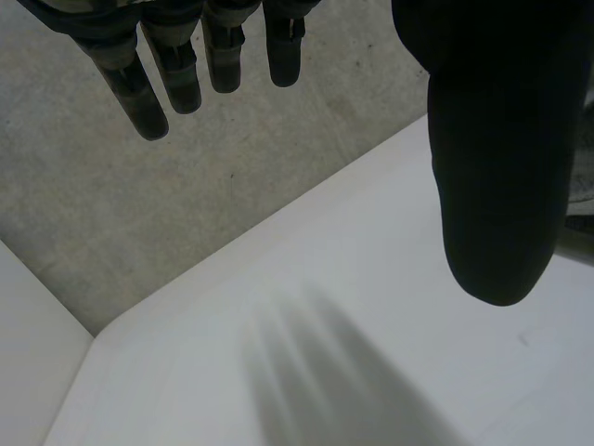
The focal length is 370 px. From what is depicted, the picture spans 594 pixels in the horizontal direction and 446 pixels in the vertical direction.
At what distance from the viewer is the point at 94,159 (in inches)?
22.99

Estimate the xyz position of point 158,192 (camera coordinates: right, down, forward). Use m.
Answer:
(-0.239, -0.057, 0.623)

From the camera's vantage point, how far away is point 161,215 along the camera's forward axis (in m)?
0.632

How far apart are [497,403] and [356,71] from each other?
62.0 cm

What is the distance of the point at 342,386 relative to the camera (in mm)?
251

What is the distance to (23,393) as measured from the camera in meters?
0.425

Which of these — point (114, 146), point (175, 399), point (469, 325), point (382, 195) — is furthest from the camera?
point (114, 146)

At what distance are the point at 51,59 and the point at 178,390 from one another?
0.517 meters

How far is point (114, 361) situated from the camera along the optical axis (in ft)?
1.615

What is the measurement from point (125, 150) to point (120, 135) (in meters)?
0.026

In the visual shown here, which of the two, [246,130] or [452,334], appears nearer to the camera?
[452,334]

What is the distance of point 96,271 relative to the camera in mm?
621

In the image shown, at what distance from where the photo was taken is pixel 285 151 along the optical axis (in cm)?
67.0

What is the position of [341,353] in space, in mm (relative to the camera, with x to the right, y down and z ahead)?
(33, 98, 278)

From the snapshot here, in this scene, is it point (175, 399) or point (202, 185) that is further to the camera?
point (202, 185)

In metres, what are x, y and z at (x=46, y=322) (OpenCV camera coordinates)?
(-0.375, 0.145, 0.539)

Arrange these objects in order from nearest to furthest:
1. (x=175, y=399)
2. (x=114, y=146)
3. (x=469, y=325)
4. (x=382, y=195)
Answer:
(x=469, y=325) → (x=175, y=399) → (x=382, y=195) → (x=114, y=146)

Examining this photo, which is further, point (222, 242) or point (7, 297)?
point (222, 242)

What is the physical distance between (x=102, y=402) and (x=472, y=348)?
1.322 feet

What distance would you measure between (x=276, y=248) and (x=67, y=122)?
1.255ft

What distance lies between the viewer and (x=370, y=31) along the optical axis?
2.193ft

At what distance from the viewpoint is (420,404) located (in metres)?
0.210

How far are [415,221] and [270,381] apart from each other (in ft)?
0.715
